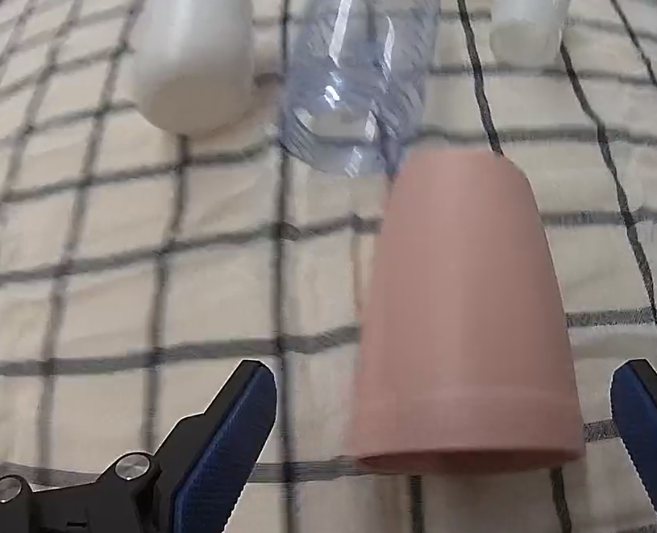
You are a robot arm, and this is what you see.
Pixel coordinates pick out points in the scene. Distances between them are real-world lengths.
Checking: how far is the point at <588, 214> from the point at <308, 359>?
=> roughly 5.8 inches
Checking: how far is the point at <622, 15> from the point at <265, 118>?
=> roughly 10.2 inches
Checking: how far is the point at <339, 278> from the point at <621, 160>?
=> roughly 6.3 inches
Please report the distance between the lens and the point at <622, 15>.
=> roughly 10.8 inches
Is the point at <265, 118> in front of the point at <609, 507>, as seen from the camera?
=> no
